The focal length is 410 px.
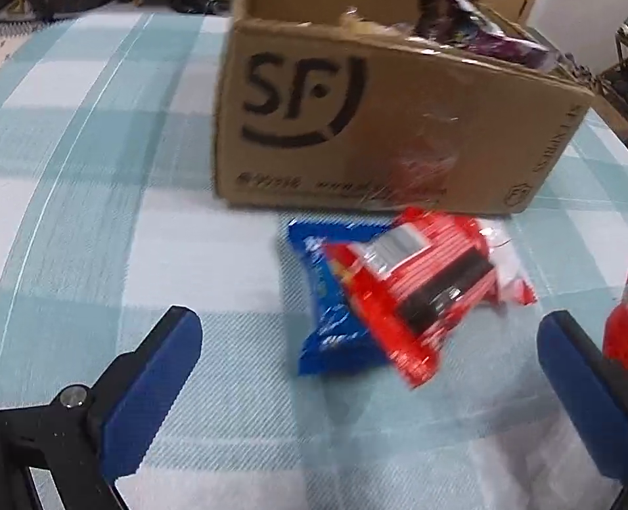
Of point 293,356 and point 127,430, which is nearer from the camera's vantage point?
point 127,430

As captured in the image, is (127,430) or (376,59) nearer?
(127,430)

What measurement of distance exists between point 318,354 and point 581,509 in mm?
188

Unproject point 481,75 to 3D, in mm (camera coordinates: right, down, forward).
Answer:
(92, -98, 194)

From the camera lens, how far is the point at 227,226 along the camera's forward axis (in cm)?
25.8

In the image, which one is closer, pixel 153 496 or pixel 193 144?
pixel 153 496

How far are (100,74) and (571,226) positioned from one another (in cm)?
47.9

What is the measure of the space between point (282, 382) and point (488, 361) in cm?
12.4

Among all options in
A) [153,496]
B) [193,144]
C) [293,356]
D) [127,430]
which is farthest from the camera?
[193,144]

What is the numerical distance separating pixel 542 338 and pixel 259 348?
148 mm

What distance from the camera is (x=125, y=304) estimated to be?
0.694 ft

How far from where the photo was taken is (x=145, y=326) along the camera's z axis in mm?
206

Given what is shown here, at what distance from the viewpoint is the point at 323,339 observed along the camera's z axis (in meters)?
0.194

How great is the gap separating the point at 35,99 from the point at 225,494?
0.357 meters

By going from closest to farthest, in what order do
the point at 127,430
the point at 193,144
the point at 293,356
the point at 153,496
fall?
1. the point at 127,430
2. the point at 153,496
3. the point at 293,356
4. the point at 193,144

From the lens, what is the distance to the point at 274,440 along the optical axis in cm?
18.4

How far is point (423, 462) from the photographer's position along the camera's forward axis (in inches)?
7.30

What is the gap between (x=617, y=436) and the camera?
60 millimetres

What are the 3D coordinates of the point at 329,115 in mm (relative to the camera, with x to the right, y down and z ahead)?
(7, -75, 209)

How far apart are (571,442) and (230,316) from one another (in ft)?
0.720

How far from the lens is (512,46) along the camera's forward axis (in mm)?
201

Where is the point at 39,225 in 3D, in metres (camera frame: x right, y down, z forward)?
(-0.185, -0.011, 0.225)

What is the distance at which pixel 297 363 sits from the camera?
212mm
